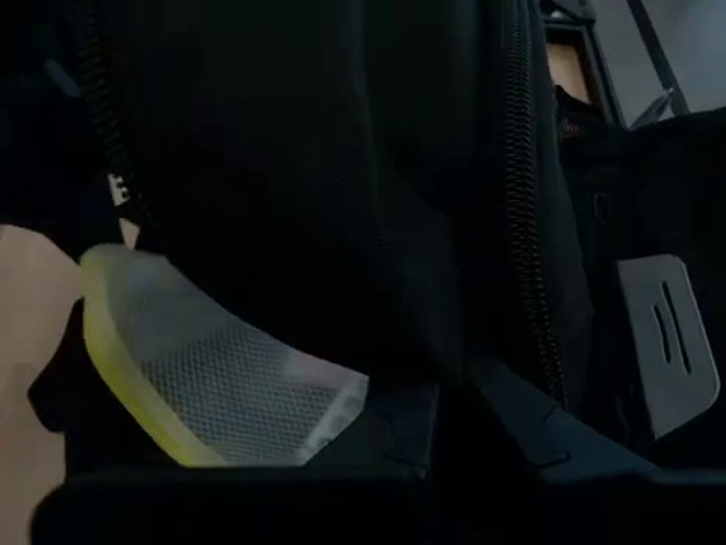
Depth estimate for pixel <403, 415>, please.

Approx. 6.8 cm

I want to know how far pixel <725, 80> is from the camera.

Approx. 166.5 cm

Which sits closer to the camera, pixel <563, 76> or pixel <20, 471>, in this frame?

Pixel <20, 471>

Distance from camera to pixel <26, 255>: does it exceed 20 cm? Reply YES or NO.

YES

What's the depth to pixel <9, 323>?

Approx. 36.6 cm

How far does pixel <9, 474> lie from the point of view of this shot?

Approx. 32.0 cm

Tell me how far it is between pixel <403, 415> and pixel <26, 255>.

Approx. 41.8 cm

